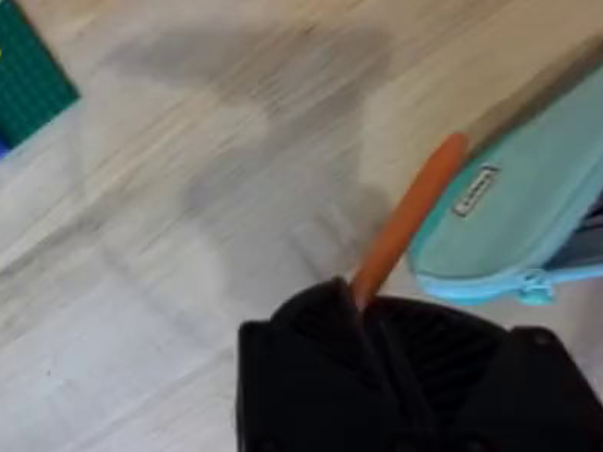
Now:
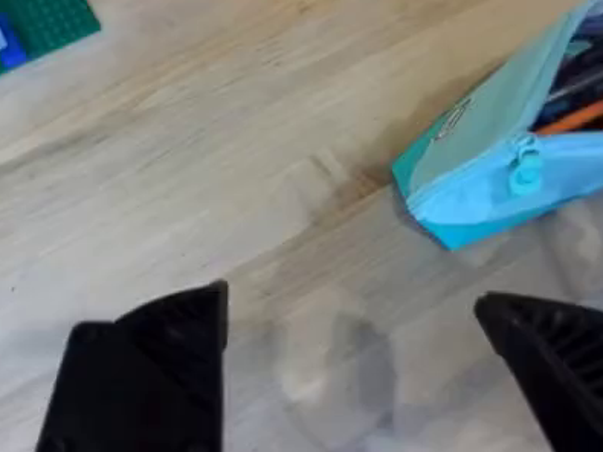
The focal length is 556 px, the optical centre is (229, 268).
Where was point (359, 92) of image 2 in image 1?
[372, 131]
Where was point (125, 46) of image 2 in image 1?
[108, 115]
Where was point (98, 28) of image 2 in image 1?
[76, 97]
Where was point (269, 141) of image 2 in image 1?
[272, 204]
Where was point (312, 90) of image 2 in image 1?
[317, 137]
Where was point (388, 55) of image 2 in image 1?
[408, 78]
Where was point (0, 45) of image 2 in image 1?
out of view
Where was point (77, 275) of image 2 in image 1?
[103, 356]
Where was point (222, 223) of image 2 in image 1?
[230, 296]
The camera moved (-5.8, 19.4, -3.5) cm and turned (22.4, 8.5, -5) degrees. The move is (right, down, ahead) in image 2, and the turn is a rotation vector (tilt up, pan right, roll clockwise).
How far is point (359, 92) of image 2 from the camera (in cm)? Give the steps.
In image 1: (372, 131)
Lens distortion: small
With the camera's turn undone = (372, 131) rotated by (-22.4, -8.5, 5) degrees = (286, 361)
Shift in y = 361 − 92 = 269 px
Pixels from centre = 361 − 268 = 93 px
Depth = (focal length × move down − pixels from centre × move ahead) / shift = (556 × 19.4 − 93 × (-3.5)) / 269 = (10786.4 − (-325.5)) / 269 = 11111.9 / 269 = 41.3 cm
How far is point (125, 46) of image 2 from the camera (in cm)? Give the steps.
In image 1: (108, 115)
Lens distortion: small
With the camera's turn undone = (108, 115) rotated by (-22.4, -8.5, 5) degrees = (27, 321)
Shift in y = 321 − 46 = 275 px
Pixels from centre = 321 − 268 = 53 px
Depth = (focal length × move down − pixels from centre × move ahead) / shift = (556 × 19.4 − 53 × (-3.5)) / 275 = (10786.4 − (-185.5)) / 275 = 10971.9 / 275 = 39.9 cm
